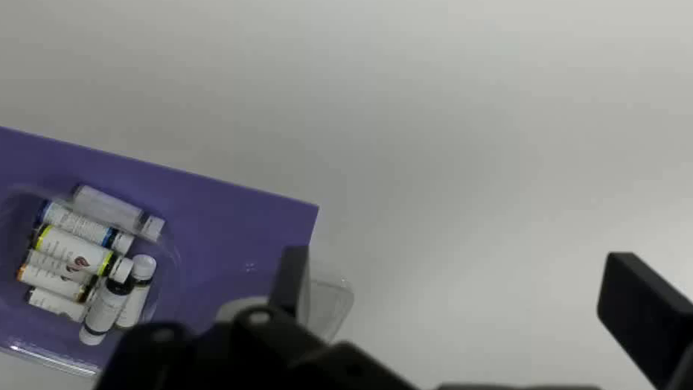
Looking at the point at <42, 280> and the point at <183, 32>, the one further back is the point at <42, 280>.
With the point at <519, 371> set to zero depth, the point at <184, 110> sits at -151 millimeters.
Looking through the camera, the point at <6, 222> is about 491 millimeters away.
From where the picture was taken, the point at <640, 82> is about 444 millimeters away.
